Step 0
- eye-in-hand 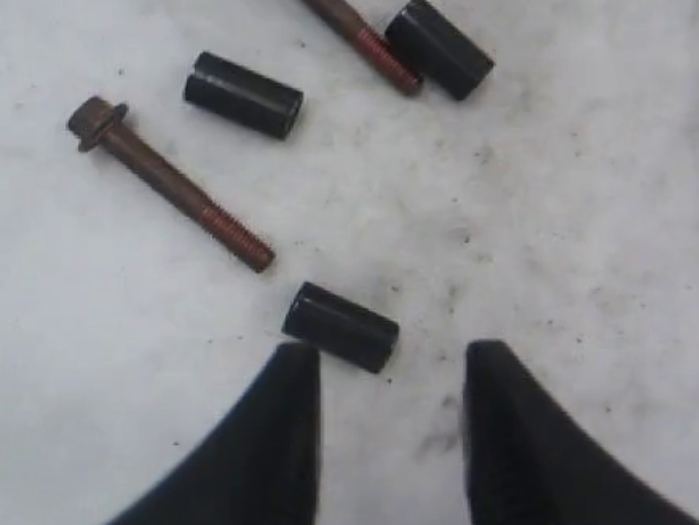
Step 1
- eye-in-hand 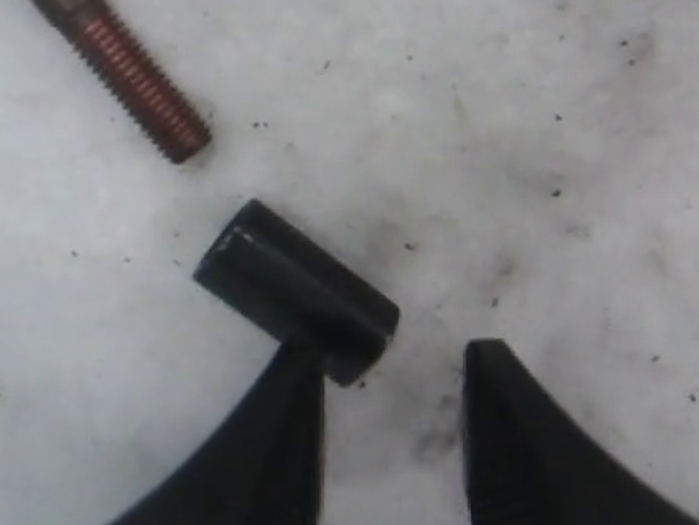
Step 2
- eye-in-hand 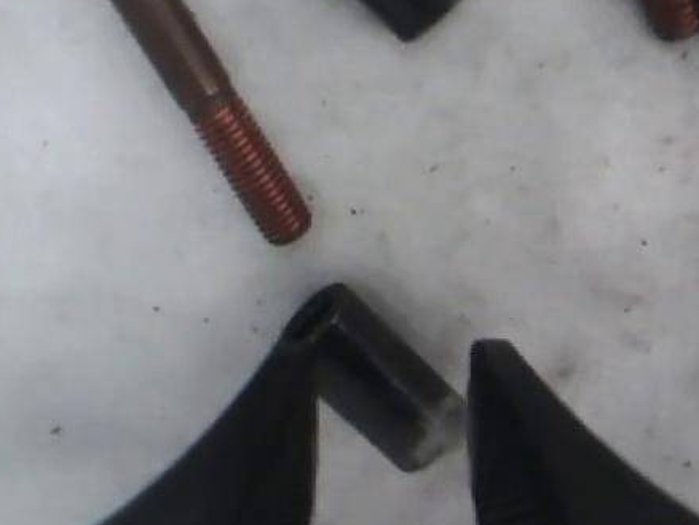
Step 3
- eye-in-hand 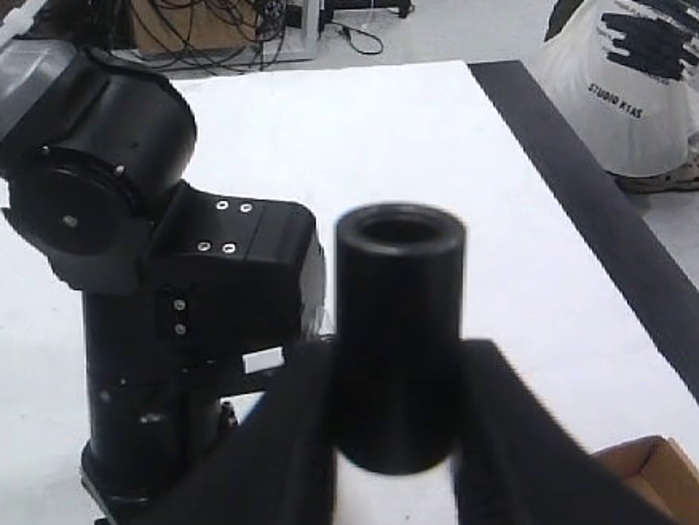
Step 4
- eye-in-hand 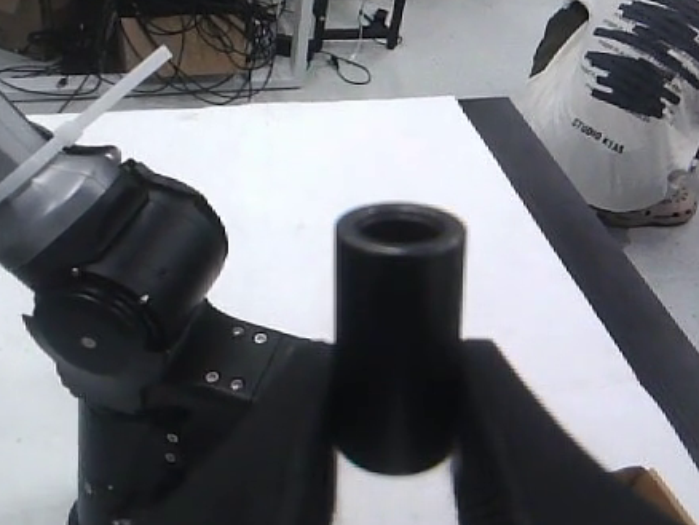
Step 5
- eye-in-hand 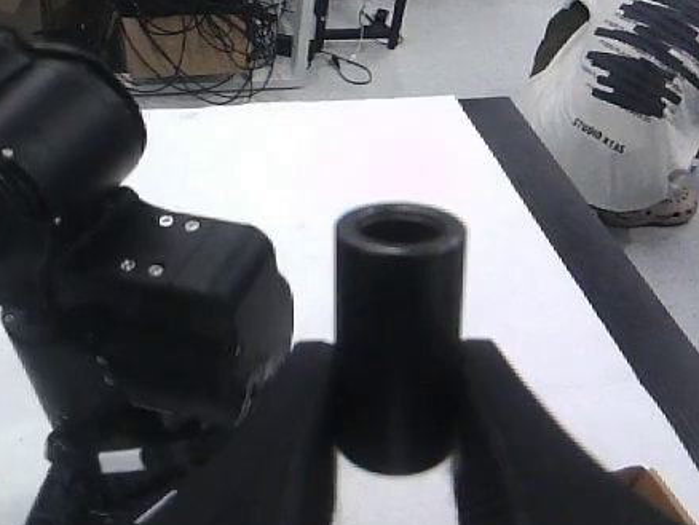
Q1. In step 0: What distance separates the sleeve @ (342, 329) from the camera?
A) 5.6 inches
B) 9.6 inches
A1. B) 9.6 inches

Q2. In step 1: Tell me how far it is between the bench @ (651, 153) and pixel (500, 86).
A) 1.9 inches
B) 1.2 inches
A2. B) 1.2 inches

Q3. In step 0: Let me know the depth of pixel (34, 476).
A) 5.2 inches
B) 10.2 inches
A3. B) 10.2 inches

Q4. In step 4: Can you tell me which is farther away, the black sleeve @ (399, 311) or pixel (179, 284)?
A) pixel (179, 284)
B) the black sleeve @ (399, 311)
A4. A) pixel (179, 284)

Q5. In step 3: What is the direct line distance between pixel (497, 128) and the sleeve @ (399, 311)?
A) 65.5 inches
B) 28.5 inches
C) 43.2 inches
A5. B) 28.5 inches

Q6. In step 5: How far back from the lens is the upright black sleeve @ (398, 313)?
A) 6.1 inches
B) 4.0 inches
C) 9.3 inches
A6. B) 4.0 inches

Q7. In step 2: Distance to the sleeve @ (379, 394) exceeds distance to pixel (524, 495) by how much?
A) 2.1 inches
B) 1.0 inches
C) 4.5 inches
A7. A) 2.1 inches

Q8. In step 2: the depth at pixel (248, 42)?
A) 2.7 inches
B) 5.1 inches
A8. B) 5.1 inches

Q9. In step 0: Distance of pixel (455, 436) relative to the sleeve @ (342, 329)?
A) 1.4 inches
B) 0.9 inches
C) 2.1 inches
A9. C) 2.1 inches

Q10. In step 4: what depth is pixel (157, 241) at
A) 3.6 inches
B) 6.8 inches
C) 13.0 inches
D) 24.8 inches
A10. C) 13.0 inches

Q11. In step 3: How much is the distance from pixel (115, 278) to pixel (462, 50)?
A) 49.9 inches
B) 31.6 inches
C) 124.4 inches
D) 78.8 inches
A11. D) 78.8 inches

